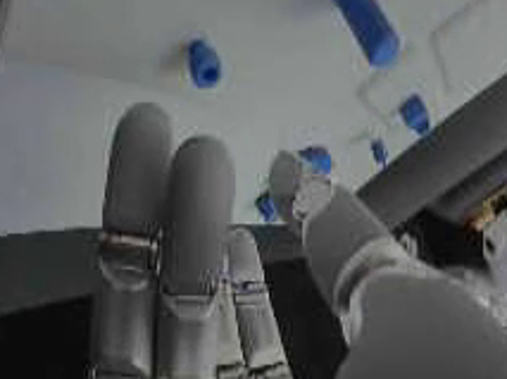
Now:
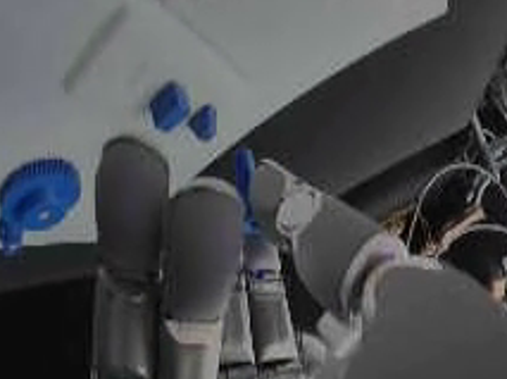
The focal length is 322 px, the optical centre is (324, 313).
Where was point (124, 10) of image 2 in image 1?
[412, 46]
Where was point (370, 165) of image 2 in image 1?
[490, 153]
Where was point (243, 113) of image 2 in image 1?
[436, 117]
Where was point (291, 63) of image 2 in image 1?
[475, 79]
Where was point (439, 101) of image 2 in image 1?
out of view
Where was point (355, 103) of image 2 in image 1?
[496, 103]
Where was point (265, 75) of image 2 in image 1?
[459, 89]
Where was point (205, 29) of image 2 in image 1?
[445, 61]
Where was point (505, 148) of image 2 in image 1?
out of view
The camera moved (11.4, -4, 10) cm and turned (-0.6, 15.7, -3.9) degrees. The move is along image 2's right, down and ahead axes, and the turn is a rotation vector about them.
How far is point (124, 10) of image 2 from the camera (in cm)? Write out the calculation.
Same point in image 1: (412, 46)
Lens distortion: too large to triangulate
Depth by eye: about 11.0 cm
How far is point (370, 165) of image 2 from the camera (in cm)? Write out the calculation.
Same point in image 1: (490, 153)
Lens distortion: too large to triangulate
Depth by eye: about 60.2 cm
